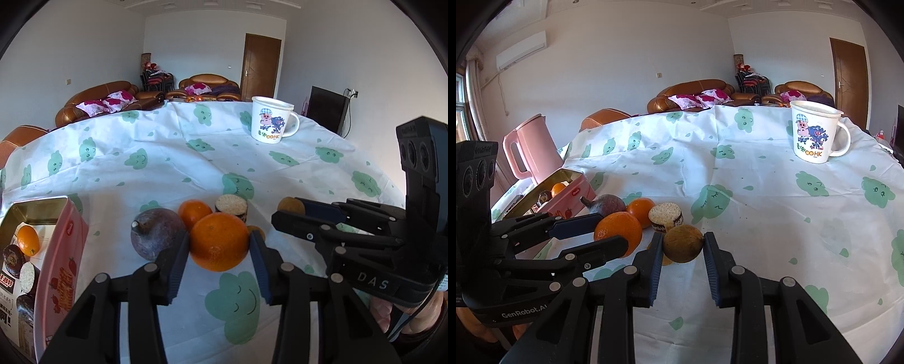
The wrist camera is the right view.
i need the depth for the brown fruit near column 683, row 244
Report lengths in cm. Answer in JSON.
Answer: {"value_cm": 10.5}
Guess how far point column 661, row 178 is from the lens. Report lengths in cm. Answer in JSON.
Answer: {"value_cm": 27.7}
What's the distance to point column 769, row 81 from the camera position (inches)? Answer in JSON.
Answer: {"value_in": 122.0}
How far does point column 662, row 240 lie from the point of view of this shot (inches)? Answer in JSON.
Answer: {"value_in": 4.4}
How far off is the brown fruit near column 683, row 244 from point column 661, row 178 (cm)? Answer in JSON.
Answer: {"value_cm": 18.4}
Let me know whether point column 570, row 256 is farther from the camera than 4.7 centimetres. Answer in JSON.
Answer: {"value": true}
